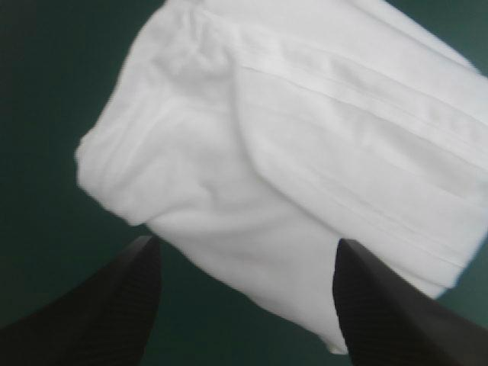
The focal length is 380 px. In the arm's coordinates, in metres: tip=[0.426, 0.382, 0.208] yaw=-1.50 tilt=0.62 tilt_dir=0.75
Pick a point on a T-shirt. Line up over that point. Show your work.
T-shirt: pixel (290, 145)
Going straight down, the gripper lands at: (320, 239)
Offset right in the image ≈ -0.018 m
Offset up in the image ≈ 0.057 m
Image right, in the arm's axes = (cos(yaw), sin(yaw)) = (cos(-1.50), sin(-1.50)) = (0.071, -0.997)
Image up, in the arm's axes = (-sin(yaw), cos(yaw)) = (0.997, 0.071)
Move = offset right * image right + offset up * image up = -0.018 * (0.071, -0.997) + 0.057 * (0.997, 0.071) = (0.056, 0.022) m
New position = tip + move = (0.426, 0.382) + (0.056, 0.022) = (0.482, 0.404) m
Length of the move = sqrt(0.056^2 + 0.022^2) = 0.060 m
Lined up before moving (within 0.02 m)? 0.060 >= 0.02, so no
